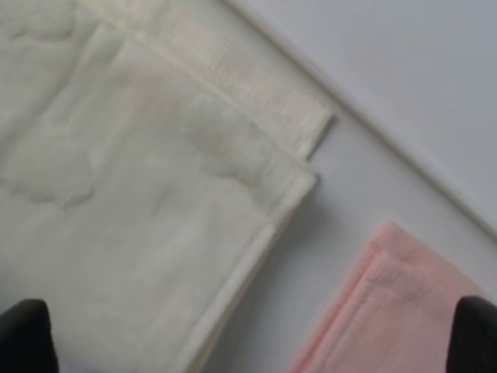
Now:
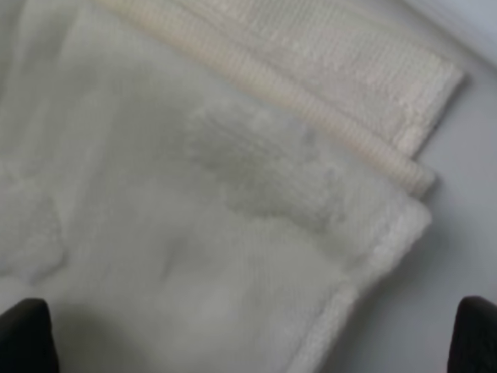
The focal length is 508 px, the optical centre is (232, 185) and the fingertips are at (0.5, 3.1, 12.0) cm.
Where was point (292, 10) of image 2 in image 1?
[241, 66]
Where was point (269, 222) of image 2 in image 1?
[224, 181]
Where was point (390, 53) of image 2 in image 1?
[294, 96]
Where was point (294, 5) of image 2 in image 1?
[242, 63]
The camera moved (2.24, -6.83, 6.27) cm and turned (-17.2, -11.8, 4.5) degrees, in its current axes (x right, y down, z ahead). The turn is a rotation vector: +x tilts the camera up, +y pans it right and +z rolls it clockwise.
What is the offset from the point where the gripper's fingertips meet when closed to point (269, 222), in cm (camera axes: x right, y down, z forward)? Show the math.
In image 1: (224, 181)
Lens distortion: small
With the camera's turn undone = (224, 181) rotated by (17.2, 11.8, -4.5) degrees = (326, 18)
Parallax in y = 18 - 222 = -204 px
Pixels from centre = 18 - 185 = -167 px
Depth = (focal length * move down - pixels from centre * move ahead) / parallax = (508 * (-6.83) - (-167) * 6.27) / (-204) = (-3469.64 - (-1047.09)) / (-204) = -2422.55 / (-204) = 11.9 cm
Right of the camera = (x - centre x) * depth / focal length = (269 - 232) * 11.9 / 508 = 0.9 cm
Down from the camera = (y - centre y) * depth / focal length = (222 - 185) * 11.9 / 508 = 0.9 cm
Offset = (right, down, depth) - fingertips = (0.9, 0.9, 11.9) - (0.5, 3.1, 12.0) = (0.4, -2.2, -0.1) cm
Is that point where the fingertips would close? no
